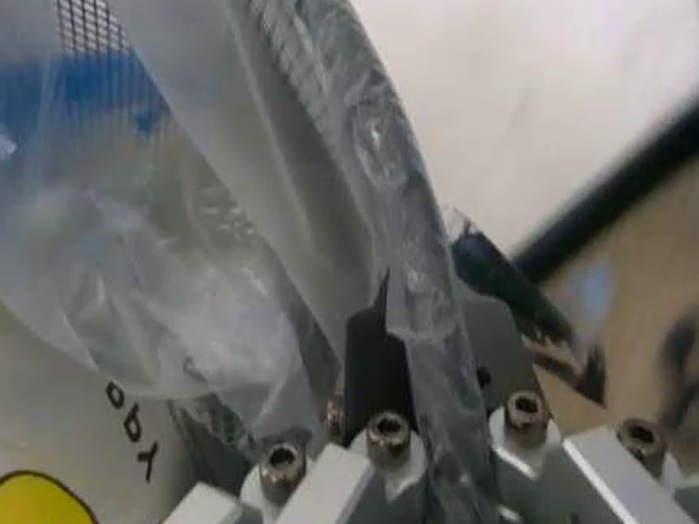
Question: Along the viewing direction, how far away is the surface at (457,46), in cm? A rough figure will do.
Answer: 41

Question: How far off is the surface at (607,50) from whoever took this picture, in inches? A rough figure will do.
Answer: 18

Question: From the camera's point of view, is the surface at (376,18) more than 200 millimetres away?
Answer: yes

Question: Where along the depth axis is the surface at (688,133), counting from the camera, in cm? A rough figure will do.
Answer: 51

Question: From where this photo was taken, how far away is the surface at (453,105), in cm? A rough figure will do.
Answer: 43

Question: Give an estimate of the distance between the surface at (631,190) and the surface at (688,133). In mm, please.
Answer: 67

